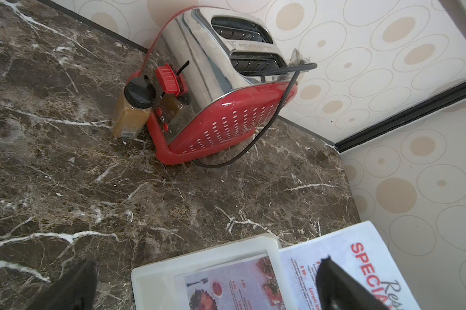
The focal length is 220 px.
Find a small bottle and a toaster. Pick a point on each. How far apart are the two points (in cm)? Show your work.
Small bottle: pixel (134, 102), depth ≈ 30.6 cm
Toaster: pixel (211, 52), depth ≈ 30.0 cm
Gap in the image plane ≈ 12.4 cm
Depth gap = 30.6 - 30.0 = 0.6 cm
Distance = √(gap in the image plane² + depth gap²) = √(12.4² + 0.6²) = 12.4 cm
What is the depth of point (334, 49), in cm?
54.1
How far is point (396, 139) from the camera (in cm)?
73.0
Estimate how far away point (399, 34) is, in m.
0.505
